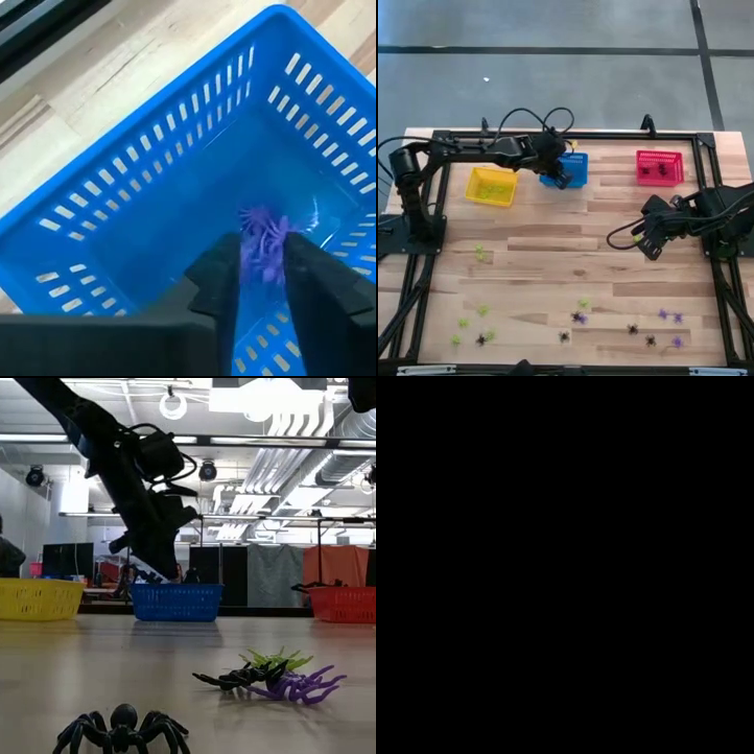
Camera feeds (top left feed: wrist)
What lateral correction lines the TCP up with the blue basket at (x=107, y=199) in centimeters?
Answer: 6.6 centimeters to the left
my fingertips and the purple spider at (x=262, y=238), less than 10 centimeters apart?
Answer: yes
How much does the wrist need to advance for the fingertips to be even with the blue basket at (x=107, y=199) in centimeters?
Answer: 4.2 centimeters
